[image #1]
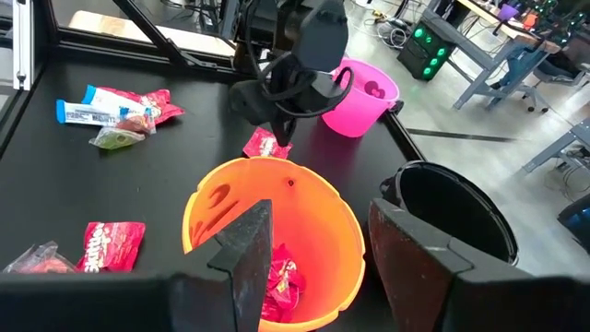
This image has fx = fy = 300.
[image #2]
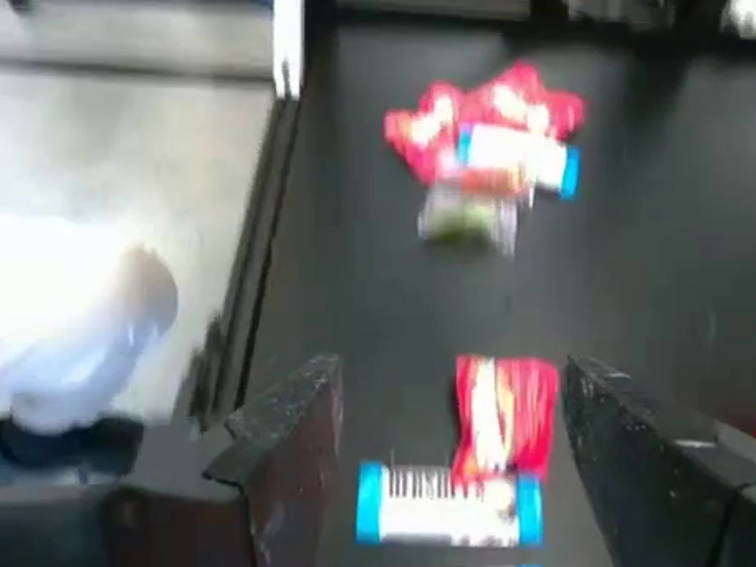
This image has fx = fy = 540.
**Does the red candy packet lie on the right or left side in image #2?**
right

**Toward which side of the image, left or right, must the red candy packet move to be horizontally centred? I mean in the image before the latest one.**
right

